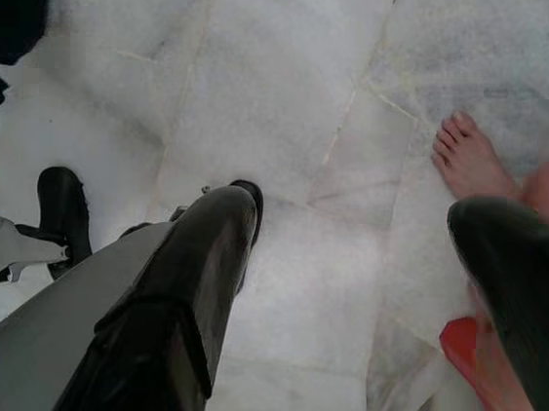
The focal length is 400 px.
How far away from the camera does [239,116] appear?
62.0cm

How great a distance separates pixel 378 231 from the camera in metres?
0.631

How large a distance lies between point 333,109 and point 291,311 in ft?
1.096

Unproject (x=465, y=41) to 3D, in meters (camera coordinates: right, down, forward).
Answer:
(0.292, -0.251, 0.592)

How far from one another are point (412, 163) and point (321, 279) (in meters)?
0.237

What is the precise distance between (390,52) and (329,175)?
211mm

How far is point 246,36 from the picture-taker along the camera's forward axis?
60.4 centimetres

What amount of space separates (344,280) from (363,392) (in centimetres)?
21.0

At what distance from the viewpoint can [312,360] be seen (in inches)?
26.39

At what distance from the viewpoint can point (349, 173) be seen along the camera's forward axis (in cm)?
62.5

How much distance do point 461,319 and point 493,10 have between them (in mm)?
485

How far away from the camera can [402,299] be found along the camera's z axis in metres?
0.641

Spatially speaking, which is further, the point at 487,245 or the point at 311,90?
the point at 311,90

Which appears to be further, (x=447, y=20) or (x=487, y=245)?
(x=447, y=20)

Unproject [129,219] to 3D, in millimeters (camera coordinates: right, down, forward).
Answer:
(-237, 23, 655)

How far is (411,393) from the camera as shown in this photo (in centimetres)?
67.1

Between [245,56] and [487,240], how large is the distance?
1.906 feet

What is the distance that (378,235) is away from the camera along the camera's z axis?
24.85 inches

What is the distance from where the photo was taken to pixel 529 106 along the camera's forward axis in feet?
1.976

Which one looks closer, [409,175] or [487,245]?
[487,245]

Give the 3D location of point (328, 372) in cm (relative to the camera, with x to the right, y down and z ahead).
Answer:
(9.2, 28.5, 67.1)
